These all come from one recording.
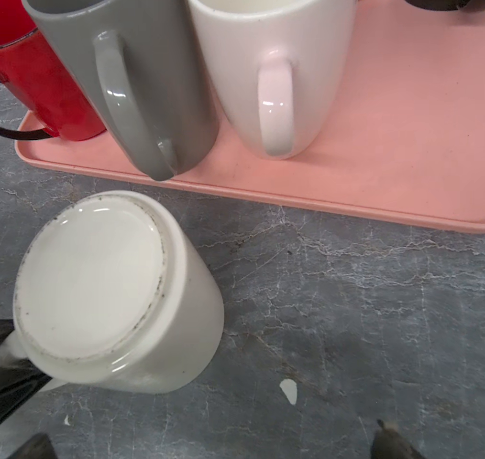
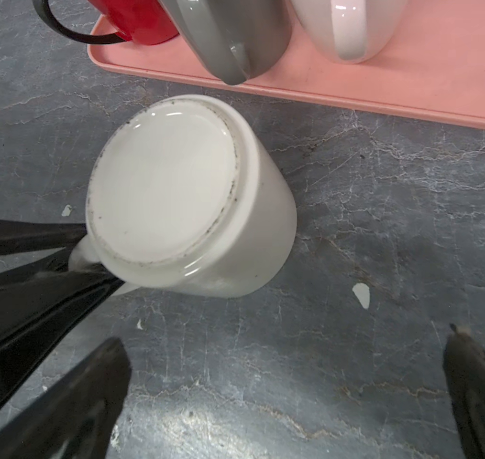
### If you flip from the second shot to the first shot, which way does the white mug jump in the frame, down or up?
down

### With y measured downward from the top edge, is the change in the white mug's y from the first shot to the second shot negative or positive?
negative

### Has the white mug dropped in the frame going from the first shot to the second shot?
no

